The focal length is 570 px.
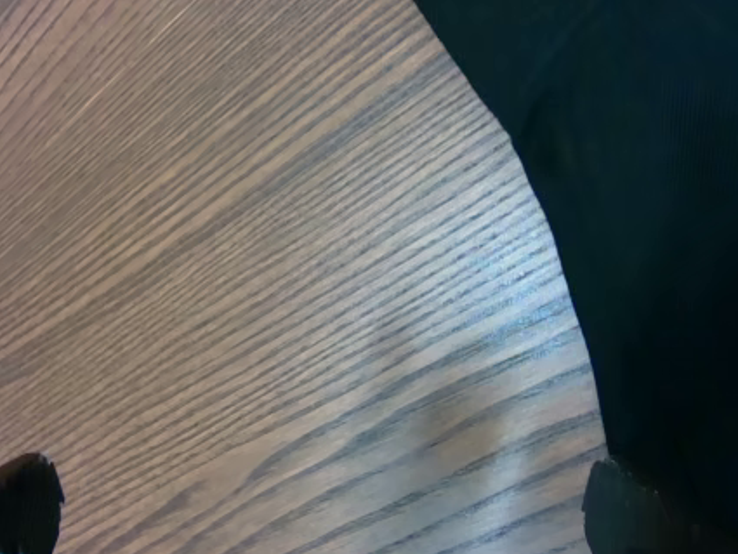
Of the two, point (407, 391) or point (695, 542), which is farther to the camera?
point (407, 391)

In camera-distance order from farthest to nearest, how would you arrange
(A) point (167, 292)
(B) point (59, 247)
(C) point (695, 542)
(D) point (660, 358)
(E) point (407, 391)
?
(B) point (59, 247), (A) point (167, 292), (E) point (407, 391), (D) point (660, 358), (C) point (695, 542)

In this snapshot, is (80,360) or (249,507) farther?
(80,360)

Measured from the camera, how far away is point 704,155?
144mm

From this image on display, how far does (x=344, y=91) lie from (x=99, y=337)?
5.76 inches

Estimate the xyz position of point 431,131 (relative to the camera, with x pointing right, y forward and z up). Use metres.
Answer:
(0.020, 0.183, 0.047)

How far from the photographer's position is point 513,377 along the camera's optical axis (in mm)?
171

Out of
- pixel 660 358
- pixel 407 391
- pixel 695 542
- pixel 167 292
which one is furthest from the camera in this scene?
pixel 167 292

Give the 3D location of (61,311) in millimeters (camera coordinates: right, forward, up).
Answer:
(-140, 244, -16)

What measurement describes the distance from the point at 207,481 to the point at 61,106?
18.1cm

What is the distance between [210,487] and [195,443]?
0.057 feet

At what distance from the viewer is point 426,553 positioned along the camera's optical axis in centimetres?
17.8

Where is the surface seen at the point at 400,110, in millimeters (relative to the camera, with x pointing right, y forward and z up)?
(10, 187, 55)

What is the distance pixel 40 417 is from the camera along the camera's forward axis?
9.71 inches

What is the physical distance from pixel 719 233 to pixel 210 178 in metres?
0.165

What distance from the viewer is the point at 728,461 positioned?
14.1 centimetres

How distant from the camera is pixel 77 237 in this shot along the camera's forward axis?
242 millimetres

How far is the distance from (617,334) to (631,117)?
0.188 feet

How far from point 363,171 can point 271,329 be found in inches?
2.56

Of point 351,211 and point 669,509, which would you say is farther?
point 351,211

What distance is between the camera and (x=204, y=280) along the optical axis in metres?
0.215

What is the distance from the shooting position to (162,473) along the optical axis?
0.717 feet

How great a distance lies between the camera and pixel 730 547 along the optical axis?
2.65 inches
